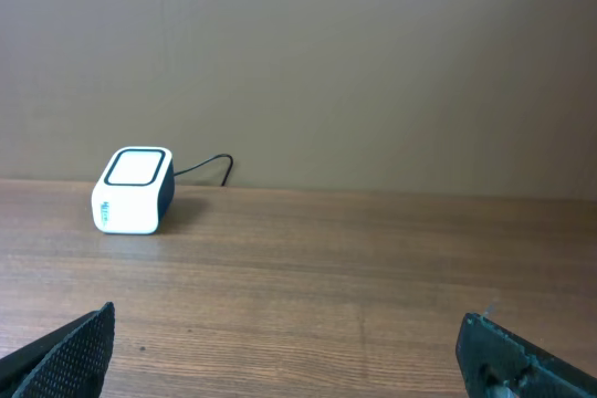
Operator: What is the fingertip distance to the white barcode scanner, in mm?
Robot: approximately 430 millimetres
